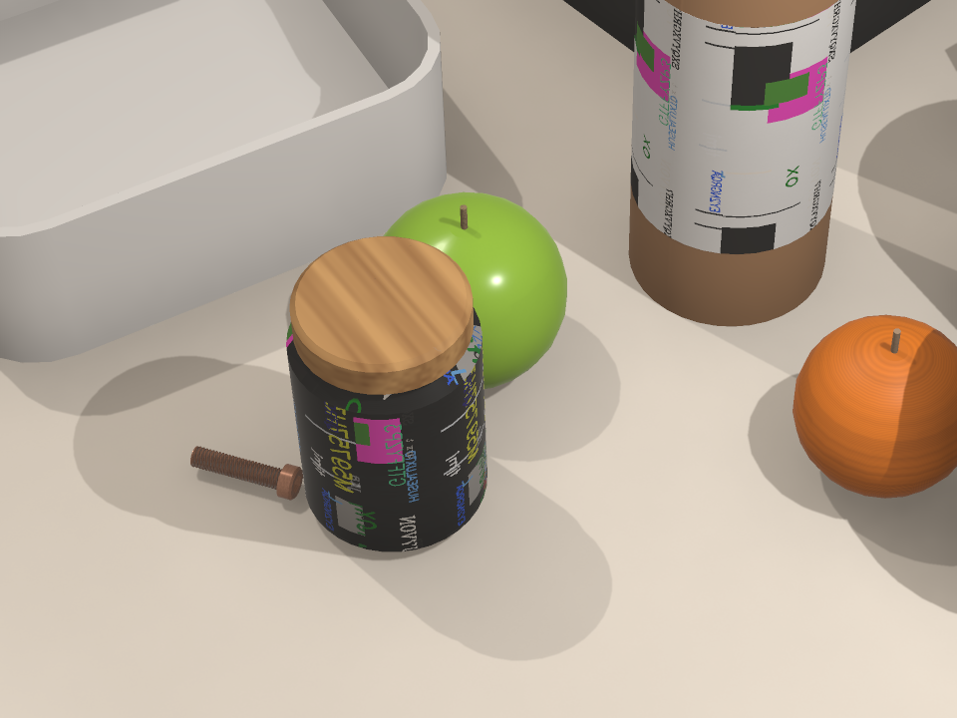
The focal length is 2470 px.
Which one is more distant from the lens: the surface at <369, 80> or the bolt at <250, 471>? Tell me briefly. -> Farther: the surface at <369, 80>
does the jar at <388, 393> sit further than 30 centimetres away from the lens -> Yes.
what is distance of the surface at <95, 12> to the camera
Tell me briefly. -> Looks like 105.6 centimetres.
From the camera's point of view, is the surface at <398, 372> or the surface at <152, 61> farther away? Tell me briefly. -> I'd go with the surface at <152, 61>.
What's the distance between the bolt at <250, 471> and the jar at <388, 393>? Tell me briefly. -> It's about 10.1 centimetres.
